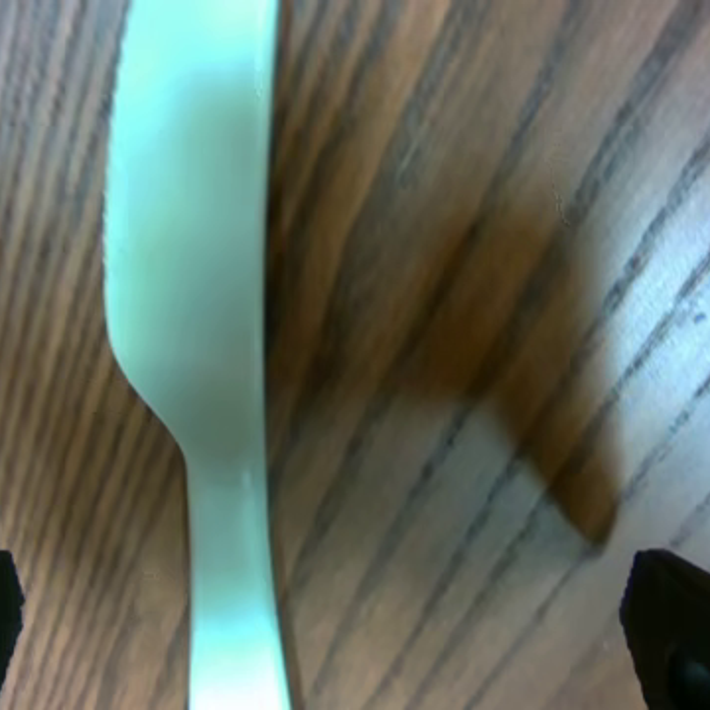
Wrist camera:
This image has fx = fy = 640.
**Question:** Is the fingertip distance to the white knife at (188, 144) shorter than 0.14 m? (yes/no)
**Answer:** yes

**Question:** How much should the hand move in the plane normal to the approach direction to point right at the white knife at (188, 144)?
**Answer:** left by 0.016 m / up by 0.061 m

